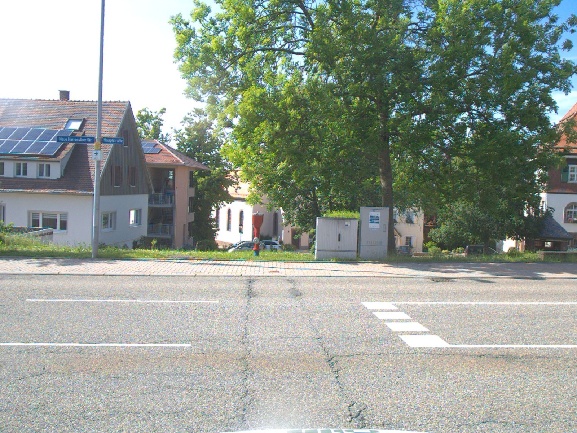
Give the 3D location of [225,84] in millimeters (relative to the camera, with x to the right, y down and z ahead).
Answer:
(-1922, -3823, 17820)

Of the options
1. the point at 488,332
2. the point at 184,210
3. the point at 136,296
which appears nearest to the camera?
the point at 488,332

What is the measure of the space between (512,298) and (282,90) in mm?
7830

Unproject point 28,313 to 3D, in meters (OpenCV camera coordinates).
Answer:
(-3.73, 1.33, 8.45)

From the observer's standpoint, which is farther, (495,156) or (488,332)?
(495,156)

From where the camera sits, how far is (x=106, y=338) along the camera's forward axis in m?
6.88

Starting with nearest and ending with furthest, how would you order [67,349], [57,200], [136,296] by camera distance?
[67,349], [136,296], [57,200]

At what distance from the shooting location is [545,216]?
4939cm

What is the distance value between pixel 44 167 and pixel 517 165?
101 feet

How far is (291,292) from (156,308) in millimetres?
2740

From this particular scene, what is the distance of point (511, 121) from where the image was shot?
1586 cm

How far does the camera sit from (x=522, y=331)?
25.0 ft

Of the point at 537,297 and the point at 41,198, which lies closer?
the point at 537,297

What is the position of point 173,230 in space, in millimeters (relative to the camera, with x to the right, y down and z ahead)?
(-12324, 1386, 62550)

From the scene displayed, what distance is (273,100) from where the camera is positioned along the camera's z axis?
1849cm

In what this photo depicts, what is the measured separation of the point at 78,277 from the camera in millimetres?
12796

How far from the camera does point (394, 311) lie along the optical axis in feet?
29.2

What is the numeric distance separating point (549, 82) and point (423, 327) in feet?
45.1

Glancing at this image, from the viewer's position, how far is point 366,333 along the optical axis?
7.43 m

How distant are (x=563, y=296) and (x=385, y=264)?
5183 mm

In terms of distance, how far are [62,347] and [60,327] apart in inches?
48.3

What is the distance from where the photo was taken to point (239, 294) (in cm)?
1038

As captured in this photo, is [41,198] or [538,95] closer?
[538,95]
